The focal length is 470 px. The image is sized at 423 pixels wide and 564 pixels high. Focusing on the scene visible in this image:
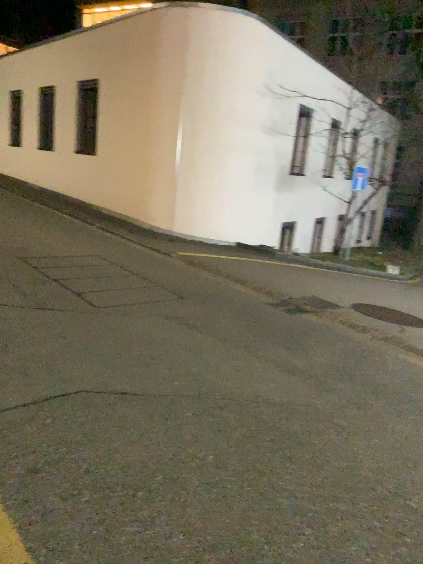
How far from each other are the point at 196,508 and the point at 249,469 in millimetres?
457

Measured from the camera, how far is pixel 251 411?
10.6 feet

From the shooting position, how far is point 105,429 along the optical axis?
277cm

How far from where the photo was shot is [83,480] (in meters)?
2.32

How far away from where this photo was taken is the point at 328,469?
106 inches

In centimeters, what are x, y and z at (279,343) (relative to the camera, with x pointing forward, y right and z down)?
(459, 68, 67)

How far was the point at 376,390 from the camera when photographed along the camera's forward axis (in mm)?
3850

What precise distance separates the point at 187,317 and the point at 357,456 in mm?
2455

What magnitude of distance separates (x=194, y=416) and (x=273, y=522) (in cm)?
96

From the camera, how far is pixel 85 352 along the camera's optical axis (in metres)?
3.76

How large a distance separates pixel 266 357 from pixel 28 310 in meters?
2.28

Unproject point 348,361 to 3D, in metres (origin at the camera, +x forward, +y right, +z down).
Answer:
(4.38, 1.29, 0.80)

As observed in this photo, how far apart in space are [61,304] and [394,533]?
11.7ft

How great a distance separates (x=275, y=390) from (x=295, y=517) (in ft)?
4.49

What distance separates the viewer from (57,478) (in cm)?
231

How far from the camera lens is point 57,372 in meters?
3.36

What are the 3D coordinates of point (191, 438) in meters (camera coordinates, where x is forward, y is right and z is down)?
(2.81, -0.11, 0.98)

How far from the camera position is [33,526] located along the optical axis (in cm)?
201
